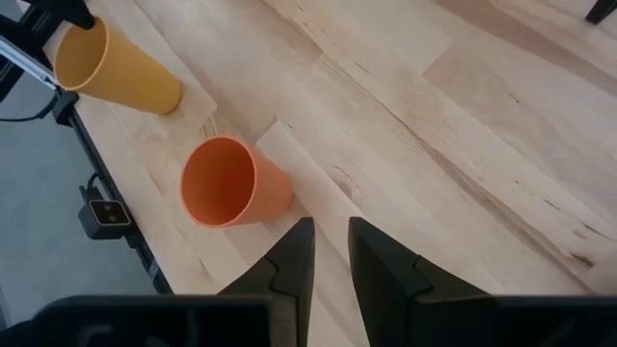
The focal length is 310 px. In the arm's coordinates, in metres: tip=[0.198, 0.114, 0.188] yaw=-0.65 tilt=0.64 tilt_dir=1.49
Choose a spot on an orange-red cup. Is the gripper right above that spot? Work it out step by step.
Orange-red cup: at (236, 188)
Where the gripper would land: (395, 229)
Error right in the image ~ -0.159 m
Error up in the image ~ 0.042 m
Image right, in the arm's axes = (cos(yaw), sin(yaw)) = (cos(-0.65), sin(-0.65)) = (0.796, -0.605)
Image up, in the arm's axes = (-sin(yaw), cos(yaw)) = (0.605, 0.796)
Move = error right * image right + error up * image up = -0.159 * (0.796, -0.605) + 0.042 * (0.605, 0.796) = (-0.101, 0.130) m
Target = tip + move = (0.198, 0.114) + (-0.101, 0.130) = (0.097, 0.244) m
Length of the move = sqrt((-0.101)**2 + 0.130**2) = 0.165 m
Lined up (within 0.02 m)? 0.165 >= 0.02, so no
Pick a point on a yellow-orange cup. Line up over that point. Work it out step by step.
Yellow-orange cup: at (103, 67)
Where the gripper would land: (395, 229)
Error right in the image ~ -0.275 m
Error up in the image ~ 0.164 m
Image right, in the arm's axes = (cos(yaw), sin(yaw)) = (cos(-0.65), sin(-0.65)) = (0.796, -0.605)
Image up, in the arm's axes = (-sin(yaw), cos(yaw)) = (0.605, 0.796)
Move = error right * image right + error up * image up = -0.275 * (0.796, -0.605) + 0.164 * (0.605, 0.796) = (-0.120, 0.297) m
Target = tip + move = (0.198, 0.114) + (-0.120, 0.297) = (0.078, 0.411) m
Length of the move = sqrt((-0.120)**2 + 0.297**2) = 0.320 m
Lined up before moving (within 0.02 m)? 0.320 >= 0.02, so no
